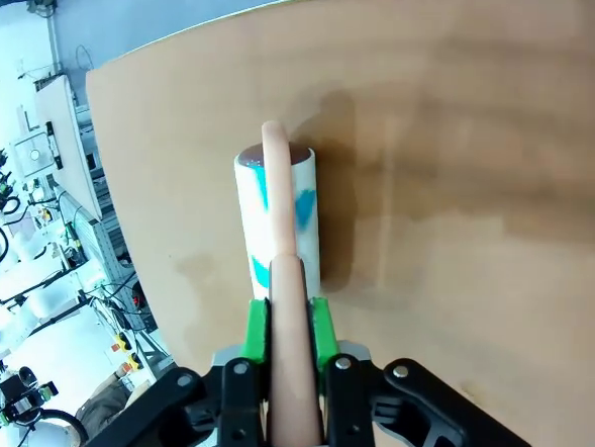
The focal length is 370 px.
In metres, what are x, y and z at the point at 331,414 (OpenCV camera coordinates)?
(0.009, 0.050, 0.086)

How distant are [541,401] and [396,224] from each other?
13.5cm

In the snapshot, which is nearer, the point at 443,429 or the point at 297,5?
the point at 443,429

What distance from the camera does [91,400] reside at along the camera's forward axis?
206.8cm

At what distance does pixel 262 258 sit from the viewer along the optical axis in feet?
0.63

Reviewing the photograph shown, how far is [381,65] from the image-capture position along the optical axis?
0.16 m

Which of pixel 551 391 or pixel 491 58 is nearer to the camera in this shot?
pixel 491 58

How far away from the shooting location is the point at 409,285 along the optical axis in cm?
19.7

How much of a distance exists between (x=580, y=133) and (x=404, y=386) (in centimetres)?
11.3

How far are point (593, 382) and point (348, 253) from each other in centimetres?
16.5

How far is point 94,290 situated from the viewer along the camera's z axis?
4.760ft

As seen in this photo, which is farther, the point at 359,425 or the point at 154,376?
the point at 154,376

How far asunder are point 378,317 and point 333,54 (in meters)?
0.16

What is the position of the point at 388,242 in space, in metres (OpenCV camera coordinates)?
(0.050, 0.010, 0.197)

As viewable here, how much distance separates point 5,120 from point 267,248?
5.00 metres

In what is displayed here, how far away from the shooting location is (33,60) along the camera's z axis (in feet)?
11.32

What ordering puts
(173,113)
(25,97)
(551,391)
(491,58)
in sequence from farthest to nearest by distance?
(25,97) → (173,113) → (551,391) → (491,58)

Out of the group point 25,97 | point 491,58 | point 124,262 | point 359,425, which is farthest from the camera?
point 25,97

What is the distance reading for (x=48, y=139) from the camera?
1513mm

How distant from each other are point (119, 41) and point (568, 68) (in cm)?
291.2

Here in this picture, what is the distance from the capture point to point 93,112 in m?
0.46

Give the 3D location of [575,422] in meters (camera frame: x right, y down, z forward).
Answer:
(0.159, 0.111, 0.140)

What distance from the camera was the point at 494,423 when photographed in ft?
0.25
